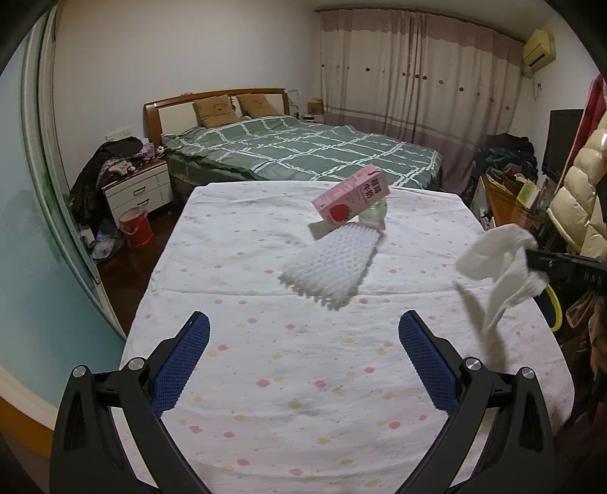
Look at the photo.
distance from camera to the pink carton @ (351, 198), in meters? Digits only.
0.355
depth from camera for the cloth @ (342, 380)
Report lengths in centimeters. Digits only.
18.7
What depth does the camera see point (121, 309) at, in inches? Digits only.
41.7
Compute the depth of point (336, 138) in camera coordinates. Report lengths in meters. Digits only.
1.895
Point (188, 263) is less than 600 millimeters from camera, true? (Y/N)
Y
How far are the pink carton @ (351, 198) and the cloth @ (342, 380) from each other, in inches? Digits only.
10.4
